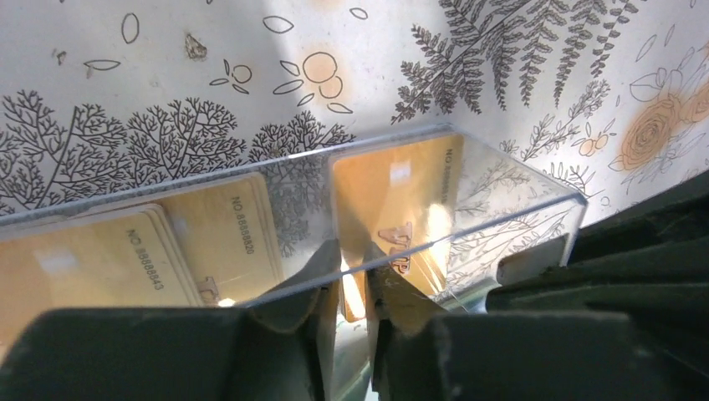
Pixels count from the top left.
Which lies at the greater depth: the spot at 230,100 or the spot at 493,85?
The spot at 493,85

Judging from the image, how far is the spot at 82,170 from the spot at 428,63? In inches, please.
4.6 inches

the depth at the spot at 428,63? In inches, please.
5.1 inches

Estimate how far from the lens the spot at 343,245 is. In inches, please.
5.7 inches

Has the spot at 308,146 got more than 2 inches of space between it and the camera?
Yes

What's the depth to the spot at 349,89? In inches, please.
4.8 inches

How far does the spot at 82,170 lie from the point of view of this shot? In inches, please.
4.1 inches

How far does the spot at 343,245 sit from the spot at 349,89? In inches, please.
2.3 inches

